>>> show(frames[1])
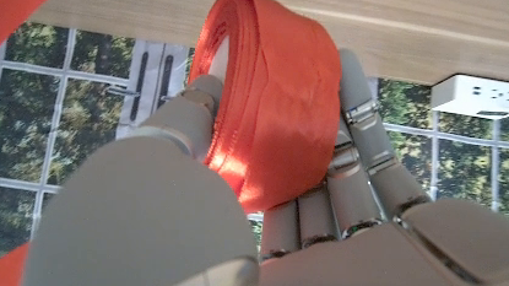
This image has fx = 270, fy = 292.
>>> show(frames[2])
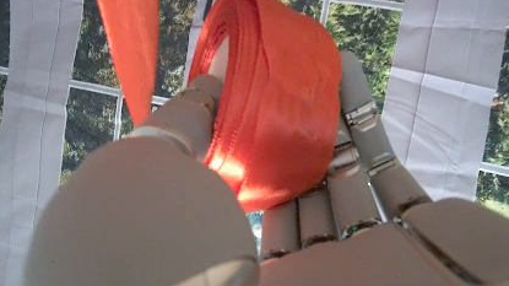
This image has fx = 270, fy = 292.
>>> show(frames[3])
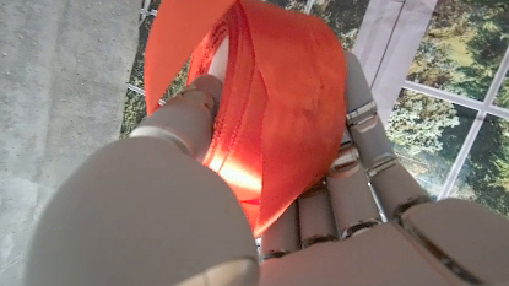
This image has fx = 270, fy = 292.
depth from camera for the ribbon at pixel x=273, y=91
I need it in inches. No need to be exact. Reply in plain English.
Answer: Close to 4 in.
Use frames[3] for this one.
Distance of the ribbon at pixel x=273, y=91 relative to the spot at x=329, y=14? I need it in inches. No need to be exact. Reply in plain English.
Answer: They're about 19 in apart.
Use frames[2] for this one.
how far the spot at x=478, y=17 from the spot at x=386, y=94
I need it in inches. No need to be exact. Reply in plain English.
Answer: It's about 7 in.
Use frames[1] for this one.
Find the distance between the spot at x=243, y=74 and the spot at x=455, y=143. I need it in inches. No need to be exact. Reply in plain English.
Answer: Around 24 in.
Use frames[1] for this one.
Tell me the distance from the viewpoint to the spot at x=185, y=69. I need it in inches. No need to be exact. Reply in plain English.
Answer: It's 22 in away.
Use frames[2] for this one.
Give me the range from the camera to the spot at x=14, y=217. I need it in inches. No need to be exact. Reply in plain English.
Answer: The depth is 23 in.
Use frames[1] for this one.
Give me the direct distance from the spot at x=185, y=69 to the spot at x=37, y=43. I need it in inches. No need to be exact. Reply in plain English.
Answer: My estimate is 11 in.
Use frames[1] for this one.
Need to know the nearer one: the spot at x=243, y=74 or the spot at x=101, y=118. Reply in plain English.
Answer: That's the spot at x=243, y=74.
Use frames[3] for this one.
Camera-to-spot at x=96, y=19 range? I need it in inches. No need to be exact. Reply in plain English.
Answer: Close to 33 in.
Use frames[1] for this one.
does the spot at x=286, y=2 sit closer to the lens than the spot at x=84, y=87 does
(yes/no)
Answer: yes
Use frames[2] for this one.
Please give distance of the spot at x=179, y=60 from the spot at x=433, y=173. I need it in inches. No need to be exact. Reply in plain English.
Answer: Roughly 18 in in a straight line.
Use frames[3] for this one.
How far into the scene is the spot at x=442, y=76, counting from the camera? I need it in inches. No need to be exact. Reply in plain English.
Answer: It's about 16 in away.
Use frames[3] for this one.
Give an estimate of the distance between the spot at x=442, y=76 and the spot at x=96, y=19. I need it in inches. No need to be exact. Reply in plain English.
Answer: Estimated: 34 in.
